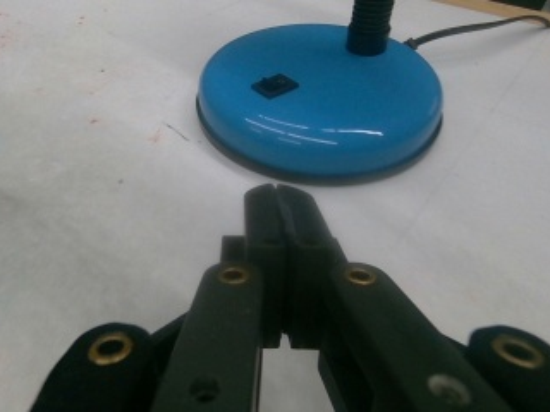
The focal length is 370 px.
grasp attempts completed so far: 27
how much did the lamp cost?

i can't tell what the lamp cost from a photo.

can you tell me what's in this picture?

a black gripper with its fingers closed is pointing at a shiny blue round lamp base with a black neck and a cord, on a whitish surface.

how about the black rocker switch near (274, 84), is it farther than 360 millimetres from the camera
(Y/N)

N.

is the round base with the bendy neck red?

no, the round base is blue.

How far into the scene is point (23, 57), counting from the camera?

About 267 millimetres.

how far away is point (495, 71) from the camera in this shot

About 270 millimetres.

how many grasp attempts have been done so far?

27 grasp attempts have been done so far.

